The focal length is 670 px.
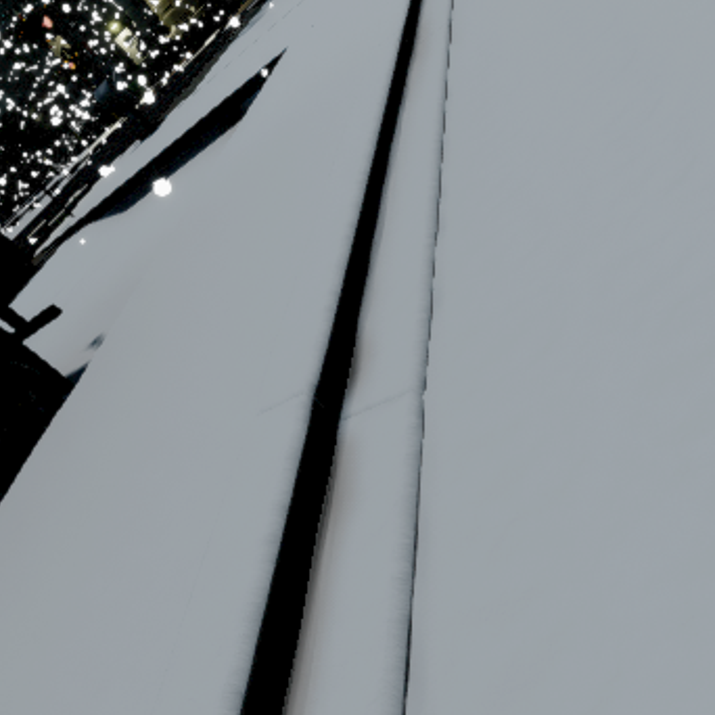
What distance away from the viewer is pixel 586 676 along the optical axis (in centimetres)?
162

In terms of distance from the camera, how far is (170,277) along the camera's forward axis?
5713 millimetres

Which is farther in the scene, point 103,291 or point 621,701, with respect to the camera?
point 103,291

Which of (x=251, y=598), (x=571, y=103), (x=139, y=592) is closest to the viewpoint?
(x=251, y=598)

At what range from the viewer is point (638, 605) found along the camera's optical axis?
1645mm

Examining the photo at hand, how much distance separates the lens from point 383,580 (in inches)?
83.2

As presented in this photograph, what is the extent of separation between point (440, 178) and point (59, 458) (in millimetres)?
3023

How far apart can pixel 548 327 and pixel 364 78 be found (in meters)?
4.18

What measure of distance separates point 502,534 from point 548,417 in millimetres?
448

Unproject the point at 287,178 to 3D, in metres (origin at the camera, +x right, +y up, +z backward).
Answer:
(-0.58, 1.47, -5.46)

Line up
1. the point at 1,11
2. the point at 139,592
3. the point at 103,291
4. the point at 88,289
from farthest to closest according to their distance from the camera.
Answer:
1. the point at 1,11
2. the point at 88,289
3. the point at 103,291
4. the point at 139,592

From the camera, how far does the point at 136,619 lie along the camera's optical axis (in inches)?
98.5

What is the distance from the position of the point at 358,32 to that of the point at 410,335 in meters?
6.31

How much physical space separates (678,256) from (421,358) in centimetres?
106

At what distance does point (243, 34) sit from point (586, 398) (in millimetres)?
26690

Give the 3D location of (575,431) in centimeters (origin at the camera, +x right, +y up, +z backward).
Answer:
(69, -23, -214)

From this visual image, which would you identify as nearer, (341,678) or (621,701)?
(621,701)

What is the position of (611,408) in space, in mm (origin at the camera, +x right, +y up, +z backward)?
(792, -158, -2103)

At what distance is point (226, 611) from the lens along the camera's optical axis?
84.2 inches

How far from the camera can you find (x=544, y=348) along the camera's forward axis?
8.23 ft

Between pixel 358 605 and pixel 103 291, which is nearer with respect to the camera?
pixel 358 605

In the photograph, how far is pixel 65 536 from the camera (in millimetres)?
3433

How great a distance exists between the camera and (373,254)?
3.82 meters
